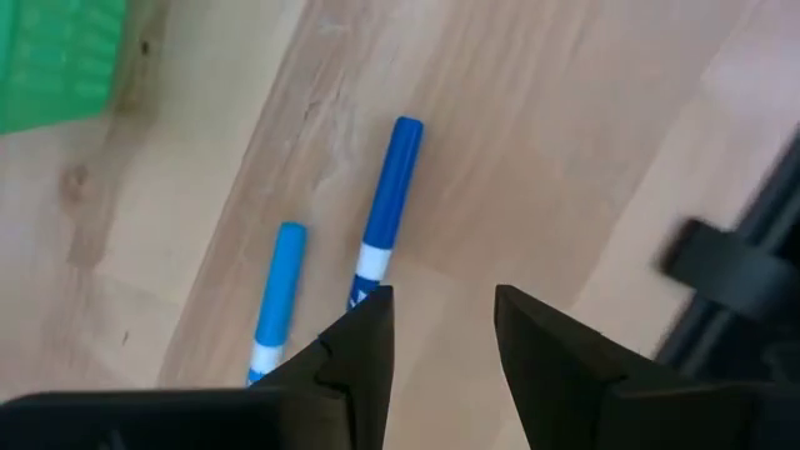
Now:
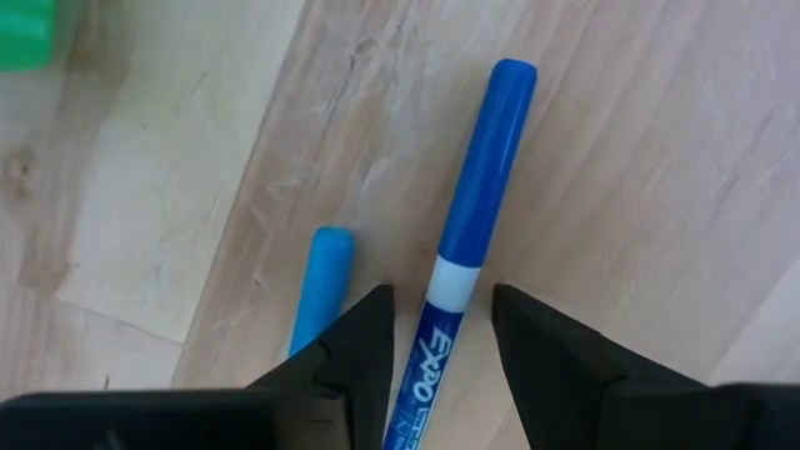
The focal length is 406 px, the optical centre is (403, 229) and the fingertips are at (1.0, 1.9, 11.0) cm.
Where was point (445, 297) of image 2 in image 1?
[368, 270]
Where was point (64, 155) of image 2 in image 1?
[108, 171]
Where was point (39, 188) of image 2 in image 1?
[89, 193]
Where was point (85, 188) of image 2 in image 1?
[120, 194]
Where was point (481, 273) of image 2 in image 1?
[393, 253]
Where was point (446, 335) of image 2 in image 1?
[366, 290]
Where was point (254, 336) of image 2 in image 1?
[235, 301]
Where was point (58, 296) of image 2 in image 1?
[95, 272]
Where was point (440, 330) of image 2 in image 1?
[363, 292]
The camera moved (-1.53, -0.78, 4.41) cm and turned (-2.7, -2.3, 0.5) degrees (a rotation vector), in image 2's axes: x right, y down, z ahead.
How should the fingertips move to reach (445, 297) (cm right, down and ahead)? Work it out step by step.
Same point in image 1: (368, 270)
Lens distortion: small
Without the rotation = (368, 270) rotated by (2.7, 2.3, -0.5) degrees = (385, 251)
Parallax in x = 385 - 445 = -60 px
Pixels from centre = 385 - 403 = -18 px
Depth = (focal length · move right - pixels from centre · move ahead) / parallax = (406 · (-1.53) - (-18) · 4.41) / (-60) = (-621.18 - (-79.38)) / (-60) = -541.8 / (-60) = 9.0 cm
Right of the camera = (x - centre x) · depth / focal length = (445 - 403) · 9.0 / 406 = 0.9 cm
Down from the camera = (y - centre y) · depth / focal length = (297 - 229) · 9.0 / 406 = 1.5 cm
Offset = (right, down, depth) - fingertips = (0.9, 1.5, 9.0) - (1.0, 1.9, 11.0) = (-0.1, -0.4, -2.0) cm
Would closing now pinch that exact spot? maybe
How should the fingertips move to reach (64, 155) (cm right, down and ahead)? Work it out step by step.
Same point in image 1: (108, 171)
Lens distortion: small
Without the rotation = (108, 171) rotated by (2.7, 2.3, -0.5) degrees = (130, 156)
Parallax in x = 130 - 64 = 66 px
Pixels from centre = 130 - 403 = -273 px
Depth = (focal length · move right - pixels from centre · move ahead) / parallax = (406 · (-1.53) - (-273) · 4.41) / 66 = (-621.18 - (-1203.93)) / 66 = 582.75 / 66 = 8.8 cm
Right of the camera = (x - centre x) · depth / focal length = (64 - 403) · 8.8 / 406 = -7.3 cm
Down from the camera = (y - centre y) · depth / focal length = (155 - 229) · 8.8 / 406 = -1.6 cm
Offset = (right, down, depth) - fingertips = (-7.3, -1.6, 8.8) - (1.0, 1.9, 11.0) = (-8.3, -3.5, -2.2) cm
Would closing now pinch that exact spot? no
